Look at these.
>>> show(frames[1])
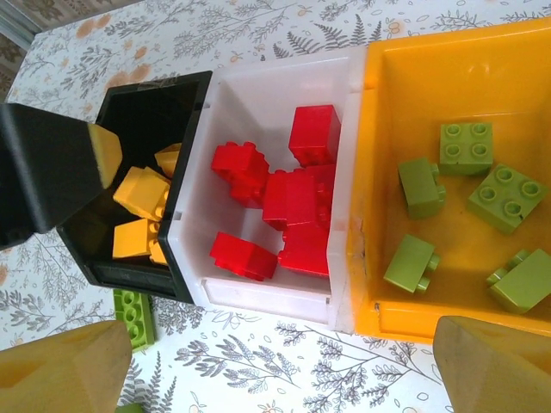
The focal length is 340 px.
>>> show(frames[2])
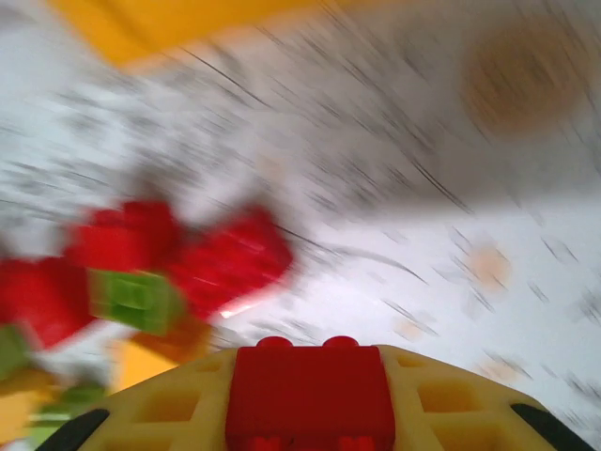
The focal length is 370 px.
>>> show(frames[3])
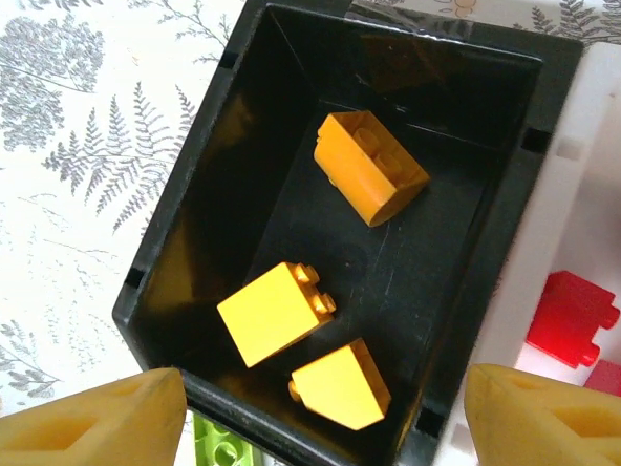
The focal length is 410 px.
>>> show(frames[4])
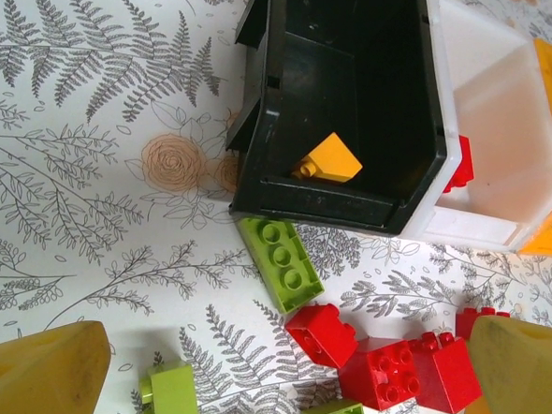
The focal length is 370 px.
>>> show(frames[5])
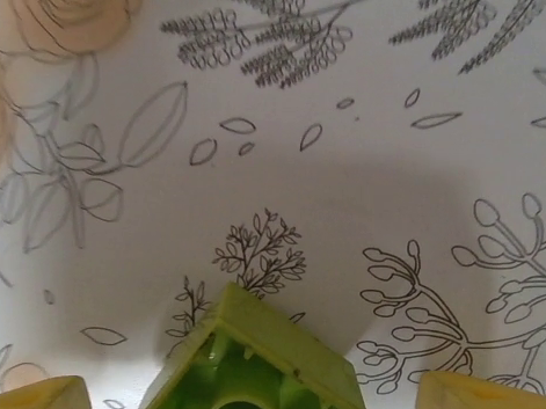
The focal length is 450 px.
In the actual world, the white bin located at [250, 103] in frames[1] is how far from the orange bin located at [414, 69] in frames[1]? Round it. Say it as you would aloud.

Thirteen centimetres.

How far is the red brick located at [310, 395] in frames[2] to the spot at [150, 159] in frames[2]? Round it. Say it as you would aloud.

Fourteen centimetres.

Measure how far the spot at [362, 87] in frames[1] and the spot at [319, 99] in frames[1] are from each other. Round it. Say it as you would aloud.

Six centimetres.

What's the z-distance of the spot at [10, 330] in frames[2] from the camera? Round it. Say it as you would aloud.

Twenty-two centimetres.

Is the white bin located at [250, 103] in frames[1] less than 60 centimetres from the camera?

Yes.

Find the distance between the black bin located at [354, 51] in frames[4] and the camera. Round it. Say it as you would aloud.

Thirty-two centimetres.

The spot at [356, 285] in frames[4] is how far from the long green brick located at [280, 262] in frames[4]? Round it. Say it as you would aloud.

Six centimetres.

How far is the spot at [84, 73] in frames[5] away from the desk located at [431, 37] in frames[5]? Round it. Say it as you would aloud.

Seven centimetres.

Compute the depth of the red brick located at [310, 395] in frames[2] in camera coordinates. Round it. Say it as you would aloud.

Seven centimetres.

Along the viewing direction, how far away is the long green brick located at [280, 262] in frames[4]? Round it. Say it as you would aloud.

Twenty-three centimetres.

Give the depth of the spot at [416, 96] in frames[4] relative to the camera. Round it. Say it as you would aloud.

Twenty-four centimetres.

